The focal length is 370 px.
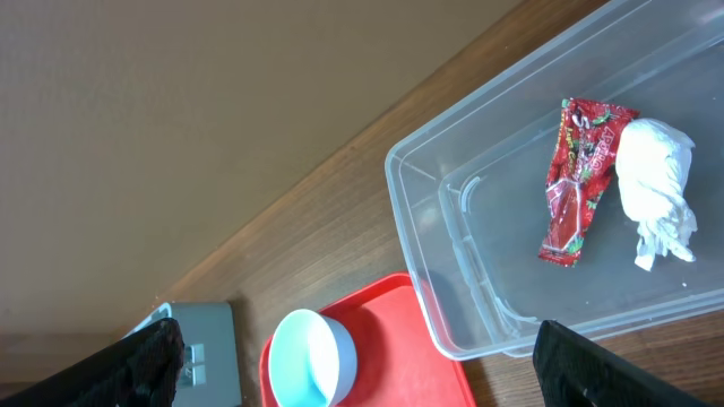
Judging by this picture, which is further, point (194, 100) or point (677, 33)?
point (194, 100)

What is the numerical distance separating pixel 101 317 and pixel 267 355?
58.6 cm

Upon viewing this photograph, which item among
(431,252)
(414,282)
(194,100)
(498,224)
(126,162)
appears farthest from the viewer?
(126,162)

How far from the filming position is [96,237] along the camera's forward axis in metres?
0.578

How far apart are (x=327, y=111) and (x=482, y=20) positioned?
0.205 metres

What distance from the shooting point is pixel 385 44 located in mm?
398

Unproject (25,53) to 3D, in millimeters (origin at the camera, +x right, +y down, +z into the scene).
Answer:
(-289, -129, 316)

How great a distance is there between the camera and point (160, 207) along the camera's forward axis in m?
0.550

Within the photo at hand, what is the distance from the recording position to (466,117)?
0.994 ft

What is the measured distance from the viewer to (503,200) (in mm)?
354

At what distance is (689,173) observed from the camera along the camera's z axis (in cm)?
26.8

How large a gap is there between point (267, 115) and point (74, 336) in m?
0.866

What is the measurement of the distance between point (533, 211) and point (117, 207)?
1.779 feet

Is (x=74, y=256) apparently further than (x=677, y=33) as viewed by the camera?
Yes

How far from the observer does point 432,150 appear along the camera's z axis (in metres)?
0.336

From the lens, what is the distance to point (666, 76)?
0.290 m

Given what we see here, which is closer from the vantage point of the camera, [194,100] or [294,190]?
[194,100]

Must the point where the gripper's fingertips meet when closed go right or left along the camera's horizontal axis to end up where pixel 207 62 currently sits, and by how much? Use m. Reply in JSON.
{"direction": "left", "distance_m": 0.151}

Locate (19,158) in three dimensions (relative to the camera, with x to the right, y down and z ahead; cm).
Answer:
(-38.2, -4.9, 41.0)

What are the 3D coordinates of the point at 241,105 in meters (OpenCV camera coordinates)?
(-0.135, -0.112, 0.424)

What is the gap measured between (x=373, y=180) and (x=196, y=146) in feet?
0.751

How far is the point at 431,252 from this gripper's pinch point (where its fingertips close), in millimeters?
220

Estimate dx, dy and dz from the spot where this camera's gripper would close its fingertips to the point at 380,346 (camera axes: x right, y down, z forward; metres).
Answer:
(0.025, 0.126, 0.314)

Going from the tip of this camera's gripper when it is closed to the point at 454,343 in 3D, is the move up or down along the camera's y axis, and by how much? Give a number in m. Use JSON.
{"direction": "down", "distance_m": 0.065}

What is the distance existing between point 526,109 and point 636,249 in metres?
0.142

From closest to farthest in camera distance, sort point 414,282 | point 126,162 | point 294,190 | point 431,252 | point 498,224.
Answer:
point 414,282
point 431,252
point 498,224
point 126,162
point 294,190

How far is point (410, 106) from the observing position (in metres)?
0.462
